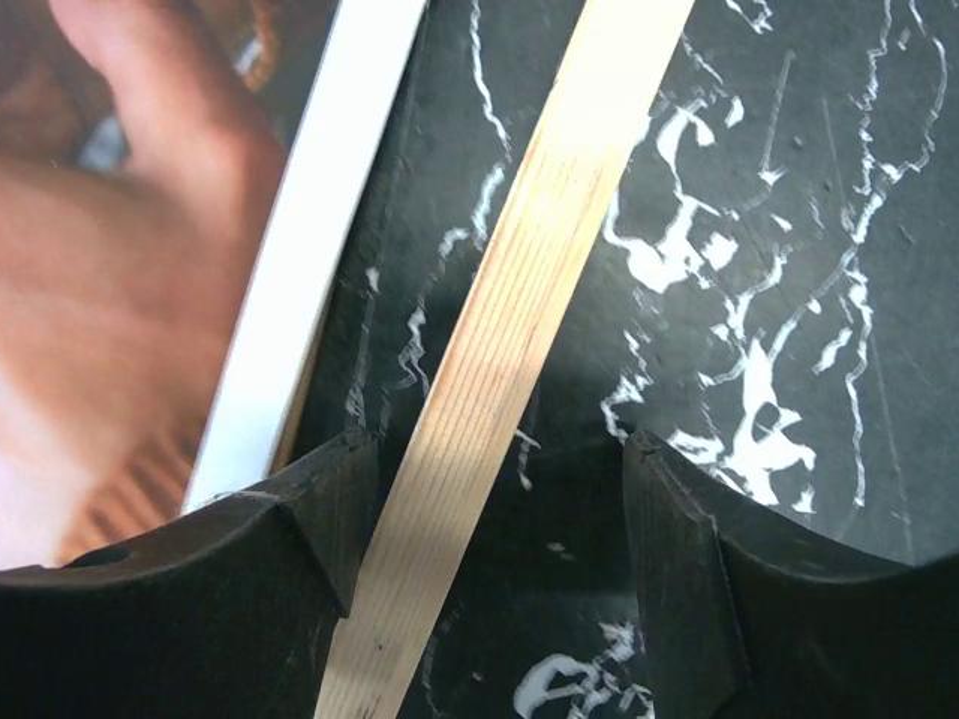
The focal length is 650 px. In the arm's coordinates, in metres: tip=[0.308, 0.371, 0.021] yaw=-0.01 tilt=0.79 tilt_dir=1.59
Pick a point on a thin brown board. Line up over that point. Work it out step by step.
Thin brown board: pixel (442, 453)
Where the gripper would land: (495, 443)
Offset right in the image ≈ -0.009 m
Offset up in the image ≈ 0.001 m
Image right, in the arm's axes = (cos(yaw), sin(yaw)) = (cos(-0.01), sin(-0.01)) = (1.000, -0.010)
Image up, in the arm's axes = (-sin(yaw), cos(yaw)) = (0.010, 1.000)
Move = offset right × image right + offset up × image up = -0.009 × (1.000, -0.010) + 0.001 × (0.010, 1.000) = (-0.009, 0.001) m
New position = tip + move = (0.308, 0.371) + (-0.009, 0.001) = (0.299, 0.372) m
Distance to move = √((-0.009)² + 0.001²) = 0.009 m
Lined up to begin with (within 0.02 m)? 0.009 < 0.02, so yes
